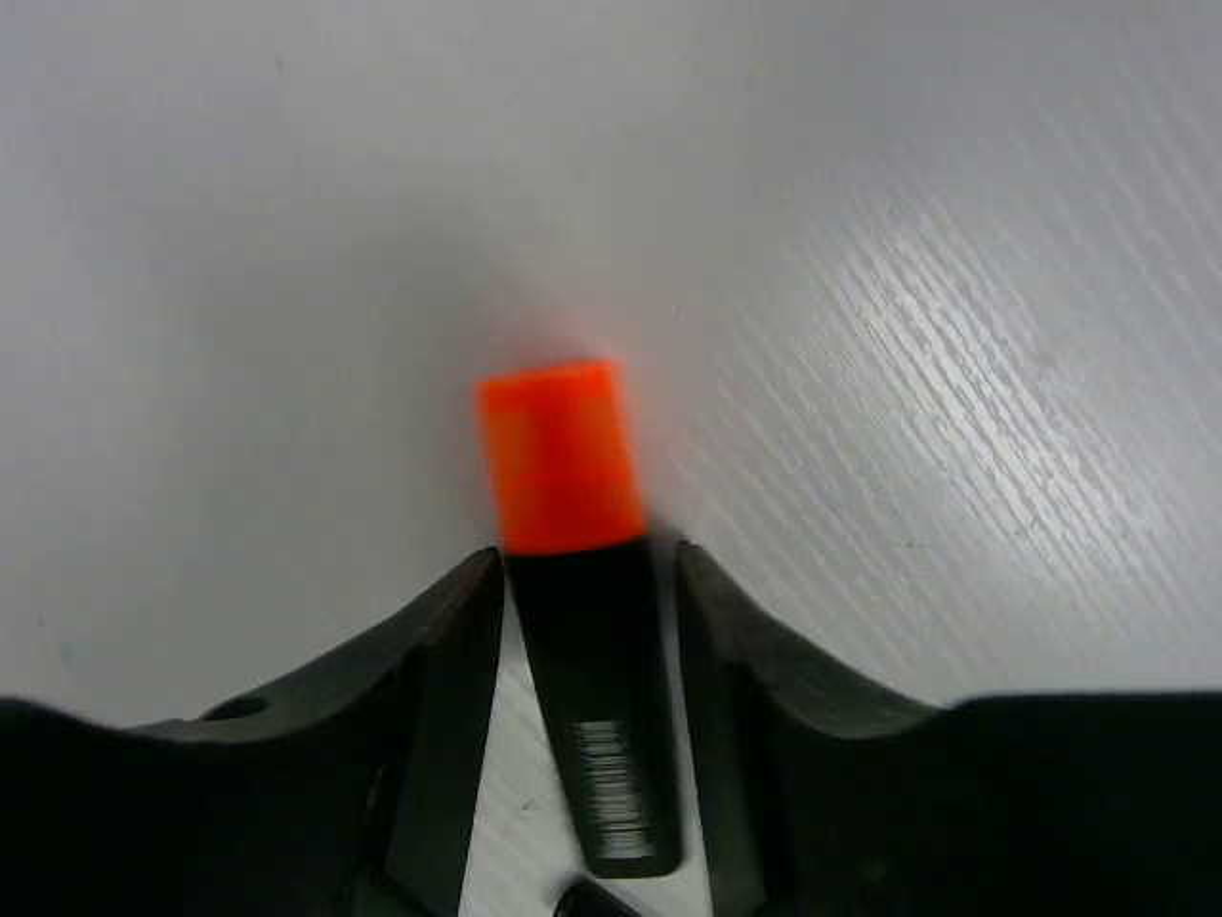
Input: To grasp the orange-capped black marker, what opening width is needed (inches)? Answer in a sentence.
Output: The orange-capped black marker measures 1.0 in across.
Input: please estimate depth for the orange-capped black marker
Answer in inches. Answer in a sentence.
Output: In this image, the depth of the orange-capped black marker is roughly 5.3 in.
